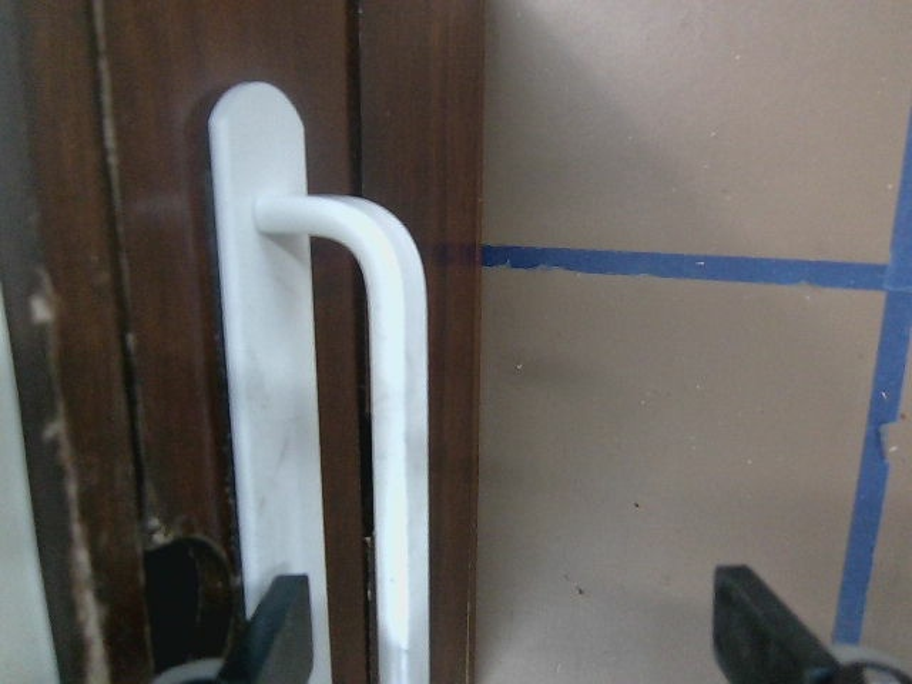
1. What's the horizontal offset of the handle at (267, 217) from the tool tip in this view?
Left 4.9 cm
